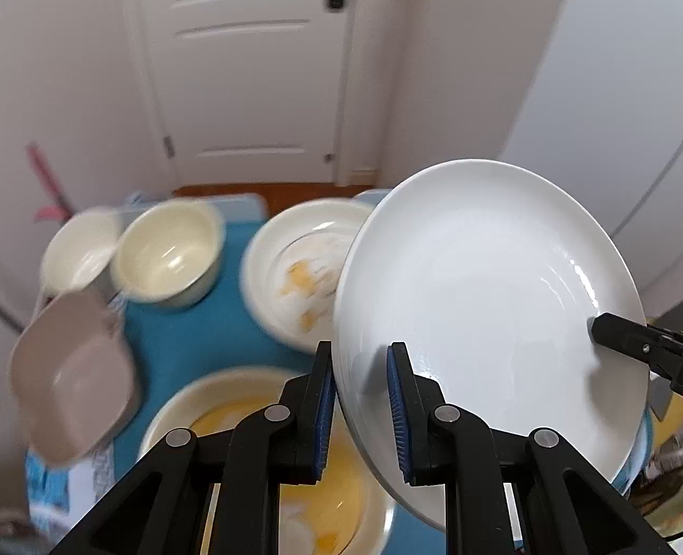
- Can you tell how far the point at x=600, y=162 is from the camera, in cm?
- That's 40 centimetres.
- What's the camera's distance to the point at x=449, y=274, in cm?
- That's 15 centimetres.
- How far is the point at x=263, y=397 located from the point at x=531, y=524, in cm?
- I get 26 centimetres.
